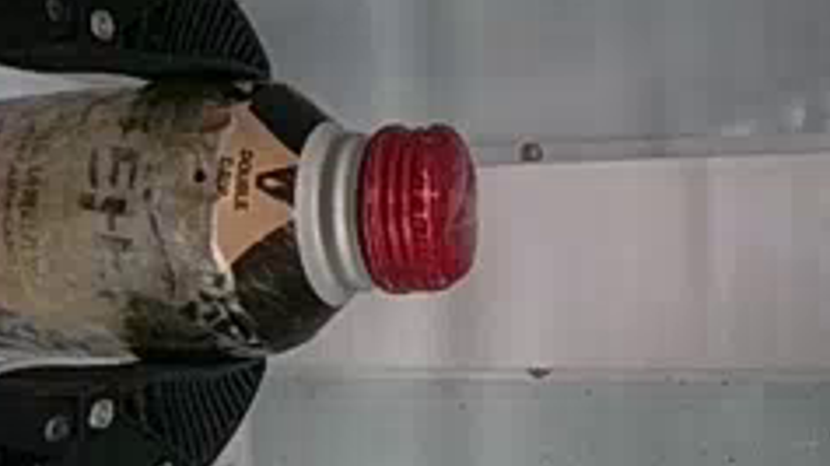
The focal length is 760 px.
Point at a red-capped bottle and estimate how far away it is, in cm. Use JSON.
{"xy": [159, 222], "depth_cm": 13.5}
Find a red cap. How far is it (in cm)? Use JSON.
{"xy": [418, 183], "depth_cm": 13.2}
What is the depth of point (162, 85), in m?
0.15
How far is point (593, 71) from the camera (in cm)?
31.2
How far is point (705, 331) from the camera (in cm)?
29.5
